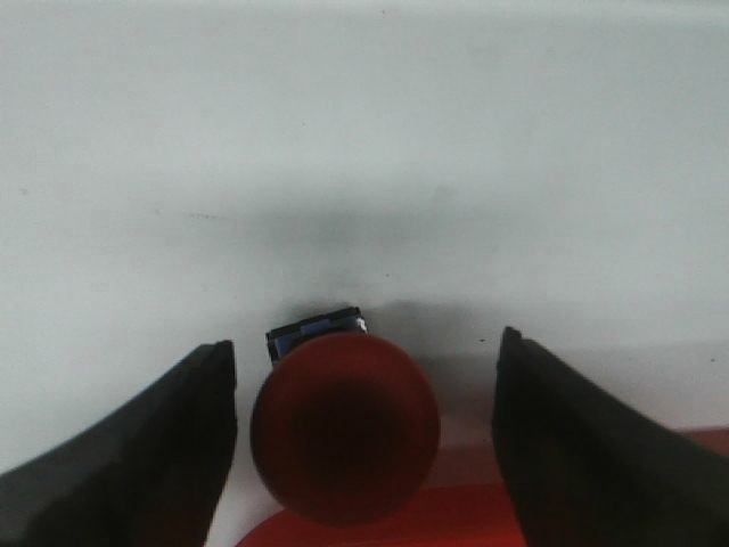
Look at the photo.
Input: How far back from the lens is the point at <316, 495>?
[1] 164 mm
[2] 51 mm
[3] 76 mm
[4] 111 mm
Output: [4]
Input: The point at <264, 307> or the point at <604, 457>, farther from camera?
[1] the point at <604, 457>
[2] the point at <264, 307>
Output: [2]
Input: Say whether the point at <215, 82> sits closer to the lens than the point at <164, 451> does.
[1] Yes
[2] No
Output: [2]
